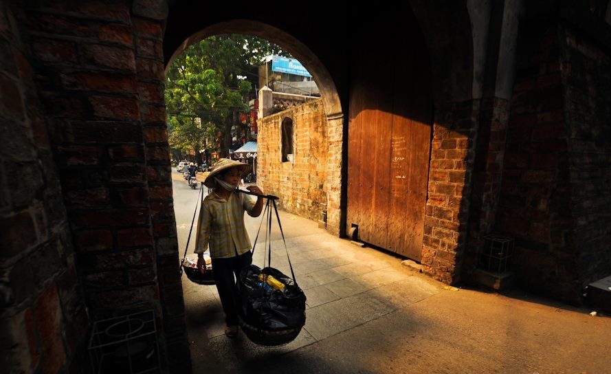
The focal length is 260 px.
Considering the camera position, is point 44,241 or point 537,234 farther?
point 537,234

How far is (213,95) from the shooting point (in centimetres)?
1579

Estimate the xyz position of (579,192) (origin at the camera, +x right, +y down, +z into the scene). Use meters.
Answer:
(3.37, 0.06, 3.19)

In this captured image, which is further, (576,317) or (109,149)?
(576,317)

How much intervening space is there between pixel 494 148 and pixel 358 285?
2.54 meters

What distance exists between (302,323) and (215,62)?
721 inches

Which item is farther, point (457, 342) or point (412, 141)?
point (412, 141)

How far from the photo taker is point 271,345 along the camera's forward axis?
2.00 metres

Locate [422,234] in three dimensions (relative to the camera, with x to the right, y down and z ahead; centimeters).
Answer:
(180, 74, 400)

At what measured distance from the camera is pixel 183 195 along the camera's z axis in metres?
12.4

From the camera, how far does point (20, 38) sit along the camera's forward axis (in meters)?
1.17

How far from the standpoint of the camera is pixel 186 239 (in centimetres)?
561

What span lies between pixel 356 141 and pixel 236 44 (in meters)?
15.1

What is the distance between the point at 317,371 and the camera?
7.14 feet

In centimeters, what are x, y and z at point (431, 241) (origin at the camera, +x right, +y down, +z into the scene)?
(183, 79, 375)

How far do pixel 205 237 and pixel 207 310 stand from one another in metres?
1.18

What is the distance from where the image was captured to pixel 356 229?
17.2 ft

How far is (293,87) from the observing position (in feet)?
75.0

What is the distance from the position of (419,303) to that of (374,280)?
701 millimetres

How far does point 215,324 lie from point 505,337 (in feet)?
9.67

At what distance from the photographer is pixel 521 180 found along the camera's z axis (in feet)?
11.1

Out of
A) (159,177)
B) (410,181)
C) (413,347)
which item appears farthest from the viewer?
(410,181)

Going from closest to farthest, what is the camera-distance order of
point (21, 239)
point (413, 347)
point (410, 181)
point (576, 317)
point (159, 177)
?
point (21, 239) < point (159, 177) < point (413, 347) < point (576, 317) < point (410, 181)
